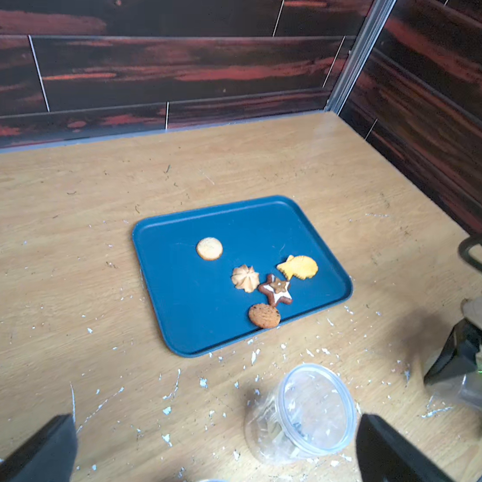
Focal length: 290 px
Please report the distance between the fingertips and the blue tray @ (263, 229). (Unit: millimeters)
431
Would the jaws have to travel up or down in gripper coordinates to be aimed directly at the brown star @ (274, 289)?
down
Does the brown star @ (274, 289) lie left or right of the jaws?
right
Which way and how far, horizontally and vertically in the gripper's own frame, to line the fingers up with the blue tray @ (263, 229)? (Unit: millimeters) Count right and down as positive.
(90, 90)
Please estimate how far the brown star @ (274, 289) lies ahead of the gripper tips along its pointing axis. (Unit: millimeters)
300
